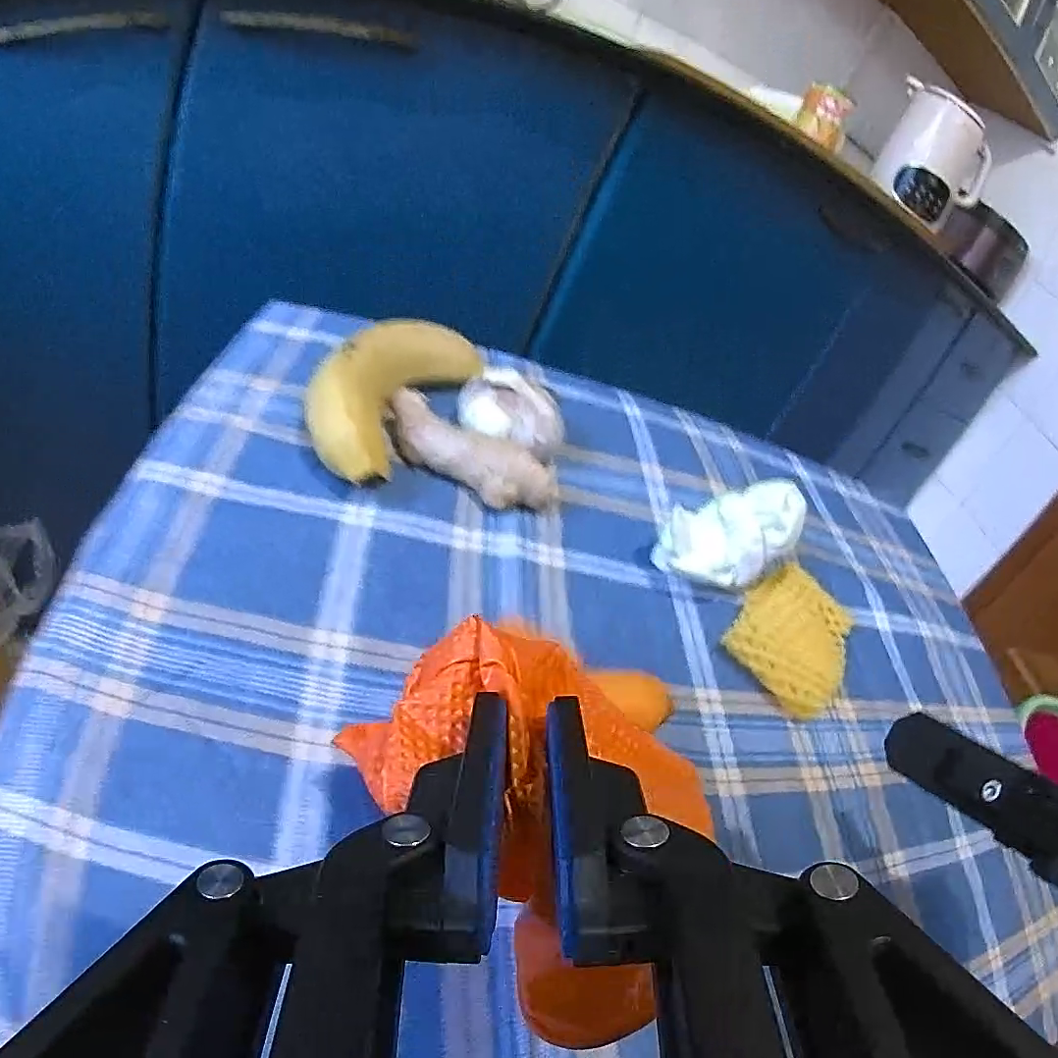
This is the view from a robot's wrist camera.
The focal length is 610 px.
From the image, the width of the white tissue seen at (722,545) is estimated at 5 cm.
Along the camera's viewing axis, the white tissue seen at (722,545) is 28 cm out.
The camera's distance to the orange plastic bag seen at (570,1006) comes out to 8 cm.
